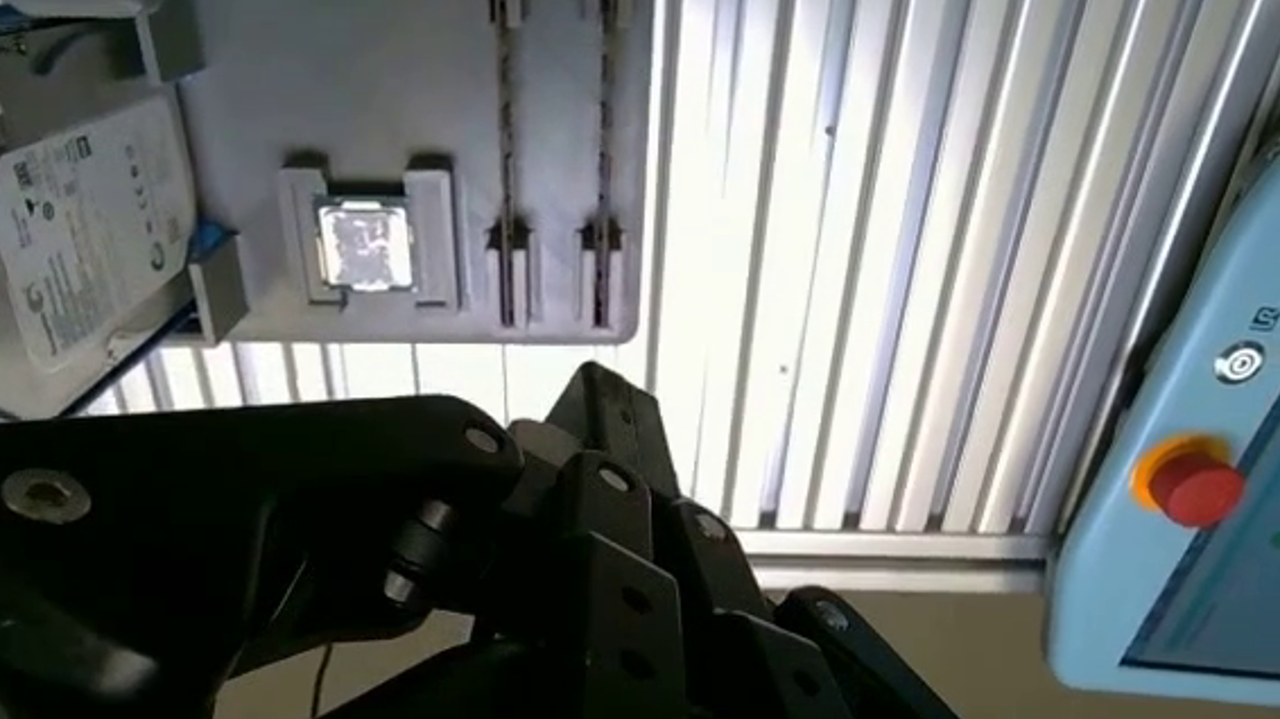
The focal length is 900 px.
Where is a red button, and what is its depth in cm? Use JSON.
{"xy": [1197, 491], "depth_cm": 34.1}
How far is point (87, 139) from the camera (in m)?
0.266
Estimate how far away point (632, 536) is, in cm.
10.8
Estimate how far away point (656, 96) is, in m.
0.327
